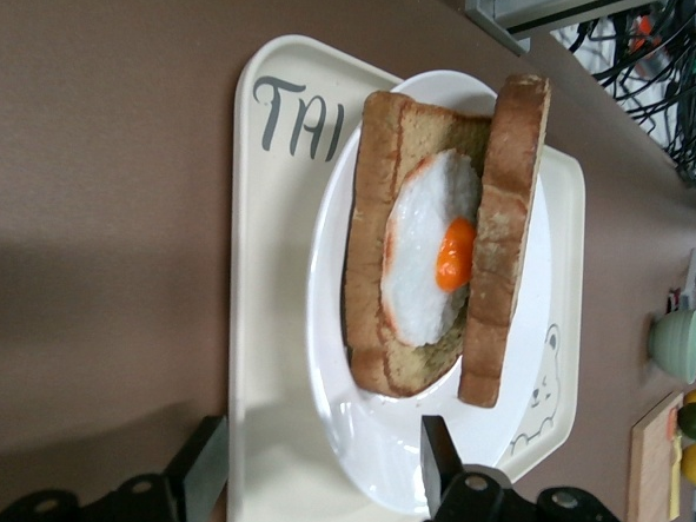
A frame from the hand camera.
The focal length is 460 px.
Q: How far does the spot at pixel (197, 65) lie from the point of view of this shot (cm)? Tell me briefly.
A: The distance from the camera to the spot at pixel (197, 65) is 16.7 centimetres.
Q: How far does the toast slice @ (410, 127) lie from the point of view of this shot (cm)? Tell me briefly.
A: The distance from the camera to the toast slice @ (410, 127) is 17.3 centimetres.
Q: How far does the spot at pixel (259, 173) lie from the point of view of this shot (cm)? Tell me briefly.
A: The distance from the camera to the spot at pixel (259, 173) is 18.7 centimetres.
